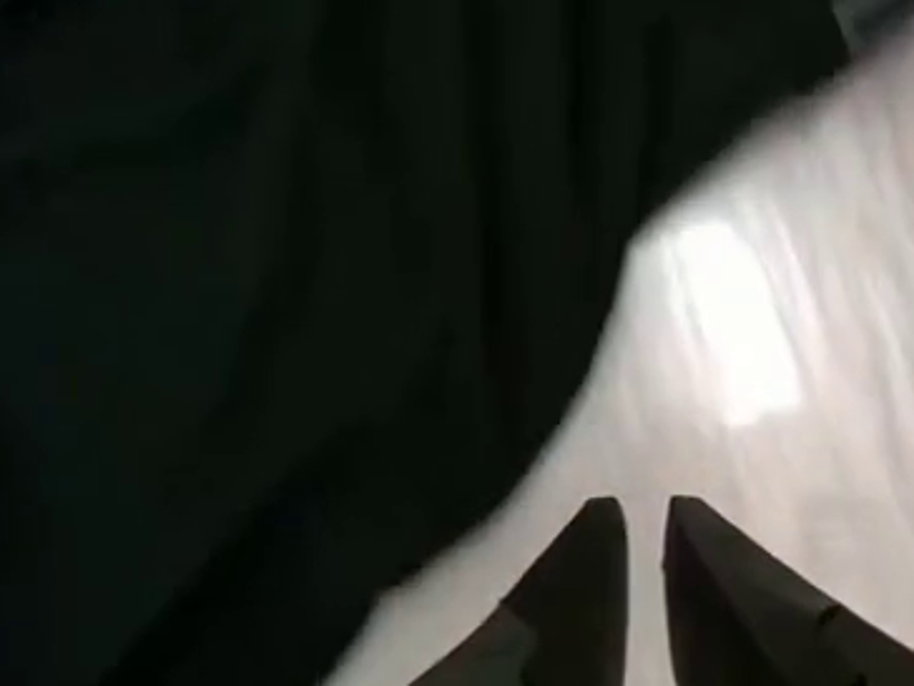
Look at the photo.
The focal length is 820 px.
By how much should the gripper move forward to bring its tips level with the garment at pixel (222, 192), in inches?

Roughly 4.7 inches

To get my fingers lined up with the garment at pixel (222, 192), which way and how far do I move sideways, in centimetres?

9.9 centimetres to the left

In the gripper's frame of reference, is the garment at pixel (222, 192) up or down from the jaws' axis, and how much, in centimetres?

3.2 centimetres up

